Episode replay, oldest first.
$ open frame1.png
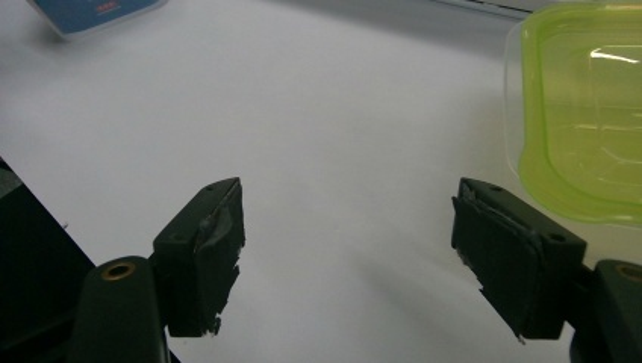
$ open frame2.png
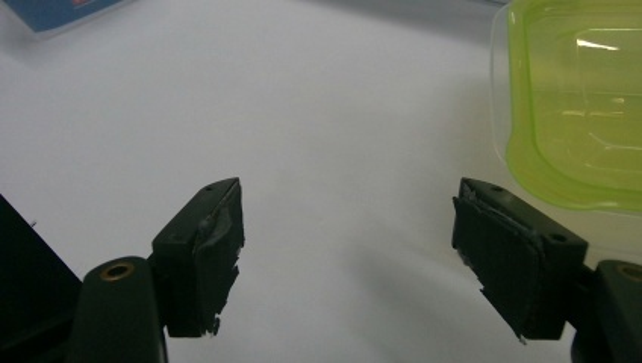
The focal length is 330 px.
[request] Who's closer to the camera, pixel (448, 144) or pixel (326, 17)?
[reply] pixel (448, 144)
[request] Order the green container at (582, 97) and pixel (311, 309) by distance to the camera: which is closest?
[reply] pixel (311, 309)
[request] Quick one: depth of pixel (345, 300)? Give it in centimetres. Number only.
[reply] 14.1
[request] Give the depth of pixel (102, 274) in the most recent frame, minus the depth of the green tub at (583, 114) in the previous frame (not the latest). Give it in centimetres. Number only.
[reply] -10.8
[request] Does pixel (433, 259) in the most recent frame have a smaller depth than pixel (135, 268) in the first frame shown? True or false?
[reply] False.
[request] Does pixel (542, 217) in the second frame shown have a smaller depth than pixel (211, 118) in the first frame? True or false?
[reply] True.
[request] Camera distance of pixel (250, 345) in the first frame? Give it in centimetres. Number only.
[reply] 14.4
